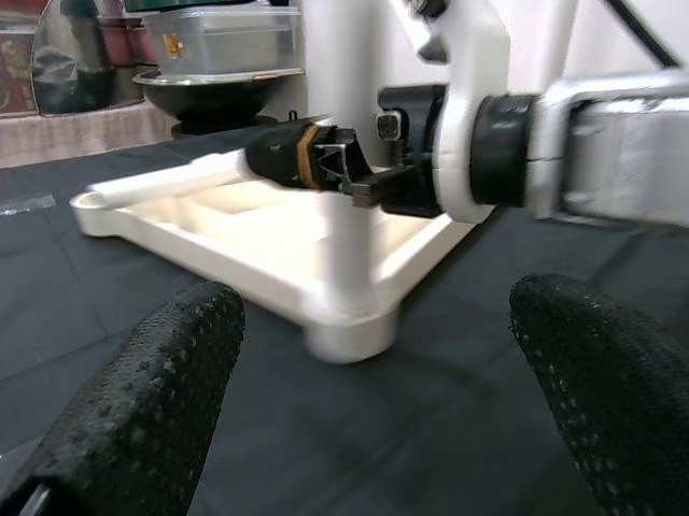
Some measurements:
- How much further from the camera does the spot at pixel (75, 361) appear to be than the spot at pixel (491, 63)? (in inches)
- Seen from the camera, the spot at pixel (75, 361) lies further off than the spot at pixel (491, 63) by about 3.9 in.
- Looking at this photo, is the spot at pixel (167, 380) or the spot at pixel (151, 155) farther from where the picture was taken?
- Comparing the spot at pixel (151, 155) and the spot at pixel (167, 380), the more distant object is the spot at pixel (151, 155).
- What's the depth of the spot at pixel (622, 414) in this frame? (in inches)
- The range from the camera to the spot at pixel (622, 414) is 2.6 in.
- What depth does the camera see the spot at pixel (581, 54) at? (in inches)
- The spot at pixel (581, 54) appears at a camera distance of 24.2 in.
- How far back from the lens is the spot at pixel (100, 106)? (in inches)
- From the look of it, the spot at pixel (100, 106) is 42.5 in from the camera.
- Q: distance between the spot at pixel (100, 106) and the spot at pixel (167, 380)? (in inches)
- A straight line from the spot at pixel (100, 106) to the spot at pixel (167, 380) would be 48.7 in long.
